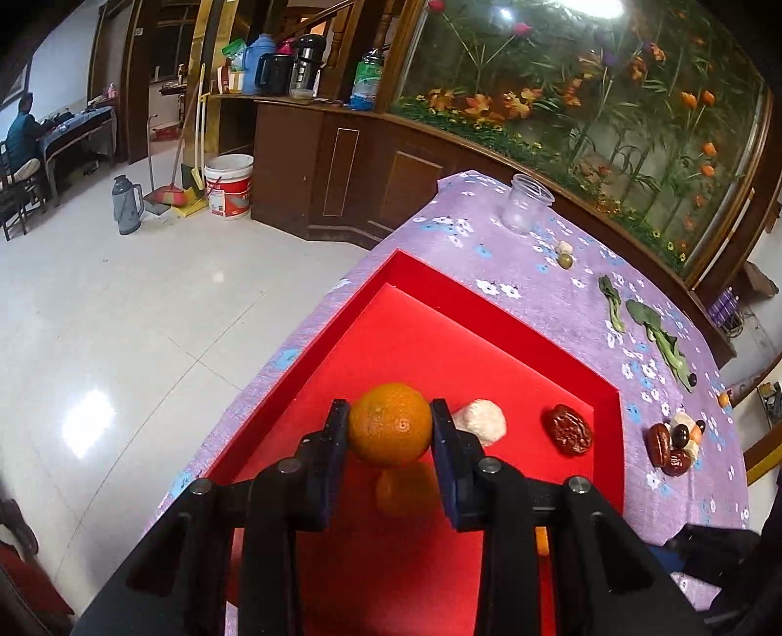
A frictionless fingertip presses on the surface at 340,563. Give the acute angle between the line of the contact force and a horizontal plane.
approximately 86 degrees
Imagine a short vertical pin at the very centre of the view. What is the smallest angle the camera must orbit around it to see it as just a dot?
approximately 45 degrees
